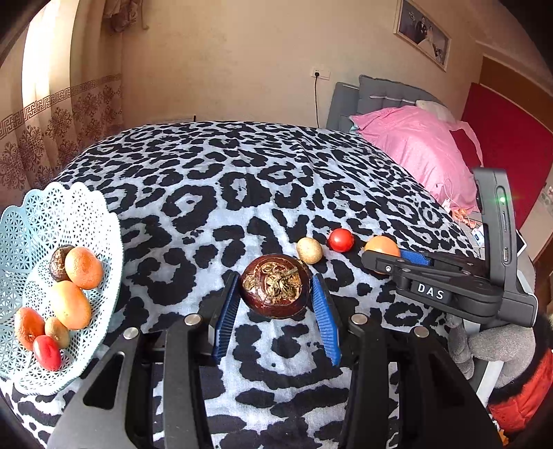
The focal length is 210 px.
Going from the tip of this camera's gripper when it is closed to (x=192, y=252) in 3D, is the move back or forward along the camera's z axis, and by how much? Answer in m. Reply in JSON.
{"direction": "forward", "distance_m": 0.069}

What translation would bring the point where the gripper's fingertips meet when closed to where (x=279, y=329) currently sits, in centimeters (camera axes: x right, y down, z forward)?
(0.4, 5.0, 3.1)

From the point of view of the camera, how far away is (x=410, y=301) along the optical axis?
0.648ft

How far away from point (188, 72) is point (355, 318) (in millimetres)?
1669

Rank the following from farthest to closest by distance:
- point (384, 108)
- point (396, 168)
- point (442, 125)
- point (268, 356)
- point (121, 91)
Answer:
point (384, 108), point (442, 125), point (121, 91), point (396, 168), point (268, 356)

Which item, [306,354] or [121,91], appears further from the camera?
[121,91]

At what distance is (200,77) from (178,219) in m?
1.488

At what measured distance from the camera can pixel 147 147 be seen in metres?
0.333

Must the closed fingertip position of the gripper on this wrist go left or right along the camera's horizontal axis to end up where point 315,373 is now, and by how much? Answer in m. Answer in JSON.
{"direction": "right", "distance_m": 0.032}

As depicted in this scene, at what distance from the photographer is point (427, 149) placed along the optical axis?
96.2cm

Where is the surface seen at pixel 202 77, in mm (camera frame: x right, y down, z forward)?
(-517, -1066, 1189)

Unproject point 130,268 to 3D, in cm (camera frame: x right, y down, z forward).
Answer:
(-13.9, 4.1, 17.0)

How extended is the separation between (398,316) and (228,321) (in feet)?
0.618

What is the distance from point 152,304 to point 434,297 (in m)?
0.217

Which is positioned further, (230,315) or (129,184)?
(129,184)

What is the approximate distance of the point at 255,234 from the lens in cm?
23.3

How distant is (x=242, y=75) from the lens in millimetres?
1267

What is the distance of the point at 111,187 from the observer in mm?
236

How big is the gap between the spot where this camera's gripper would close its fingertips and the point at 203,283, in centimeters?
8.2

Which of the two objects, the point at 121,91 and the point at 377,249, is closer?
the point at 377,249

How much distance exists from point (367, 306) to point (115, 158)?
439 mm

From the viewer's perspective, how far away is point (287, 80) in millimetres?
1379

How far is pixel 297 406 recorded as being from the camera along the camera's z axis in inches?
4.45

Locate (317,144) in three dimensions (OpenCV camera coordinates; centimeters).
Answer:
(9.9, -18.8, 45.8)

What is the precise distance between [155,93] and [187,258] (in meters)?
1.572

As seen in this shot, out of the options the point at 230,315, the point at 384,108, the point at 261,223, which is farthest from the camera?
the point at 384,108

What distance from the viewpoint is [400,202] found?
1.130 ft
